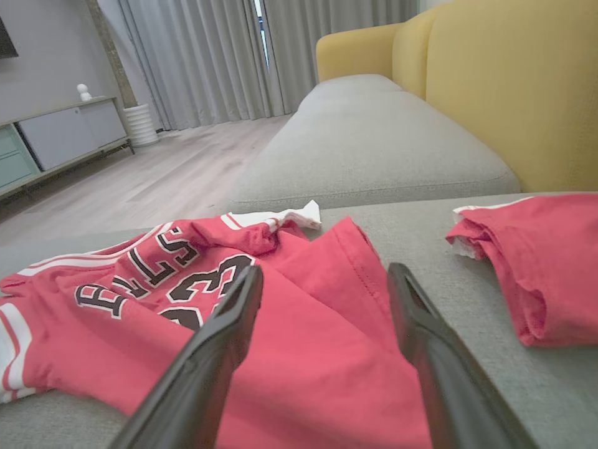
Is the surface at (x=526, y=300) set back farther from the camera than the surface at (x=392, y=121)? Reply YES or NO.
NO

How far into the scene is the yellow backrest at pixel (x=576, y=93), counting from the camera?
16.2 inches

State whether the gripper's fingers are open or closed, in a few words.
Open, with a gap between them

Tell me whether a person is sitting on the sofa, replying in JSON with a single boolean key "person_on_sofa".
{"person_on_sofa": false}

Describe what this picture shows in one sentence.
Two dark gripper fingers reach toward a red jersey with white trim and black lettering on a grey sofa with yellow backrests, with another red cloth item to the right and a cabinet and grey curtains in the background.

